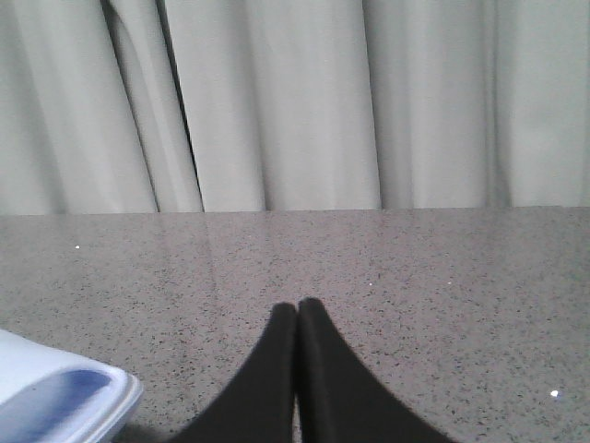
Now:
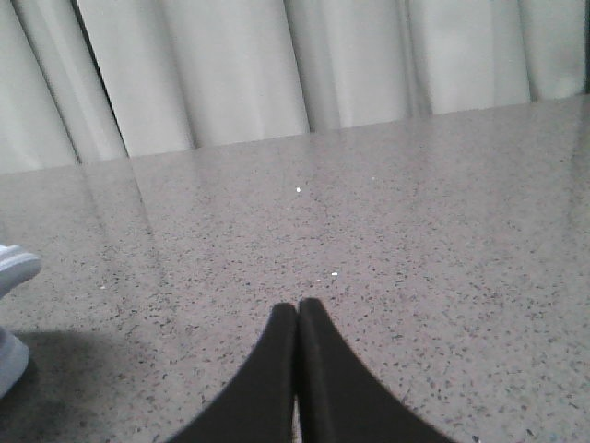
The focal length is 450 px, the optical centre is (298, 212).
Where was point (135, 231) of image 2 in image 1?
[211, 309]
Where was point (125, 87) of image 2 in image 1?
[210, 149]
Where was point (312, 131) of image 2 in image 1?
[384, 207]
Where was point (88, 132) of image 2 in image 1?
[169, 185]
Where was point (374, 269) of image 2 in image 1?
[455, 412]
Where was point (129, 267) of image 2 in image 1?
[205, 356]
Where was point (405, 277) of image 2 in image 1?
[488, 429]
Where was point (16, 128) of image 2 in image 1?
[106, 175]
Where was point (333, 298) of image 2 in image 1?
hidden
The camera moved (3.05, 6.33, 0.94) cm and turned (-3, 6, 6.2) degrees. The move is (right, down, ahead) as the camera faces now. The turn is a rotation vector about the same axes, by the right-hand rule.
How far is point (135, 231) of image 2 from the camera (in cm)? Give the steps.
Same point in image 1: (211, 309)
Lens distortion: small
Without the rotation = (211, 309) rotated by (3, -6, -6.2) degrees = (172, 298)
Disparity in y = 298 - 231 = 67 px
Pixels from centre = 298 - 212 = 86 px
Depth = (focal length * move down - pixels from centre * move ahead) / disparity = (450 * 6.33 - 86 * 0.94) / 67 = (2848.5 - 80.84) / 67 = 2767.66 / 67 = 41.3 cm
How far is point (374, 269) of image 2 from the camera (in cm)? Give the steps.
Same point in image 1: (455, 412)
Lens distortion: small
Without the rotation = (455, 412) rotated by (3, -6, -6.2) degrees = (419, 364)
Disparity in y = 364 - 269 = 95 px
Pixels from centre = 364 - 212 = 152 px
Depth = (focal length * move down - pixels from centre * move ahead) / disparity = (450 * 6.33 - 152 * 0.94) / 95 = (2848.5 - 142.88) / 95 = 2705.62 / 95 = 28.5 cm
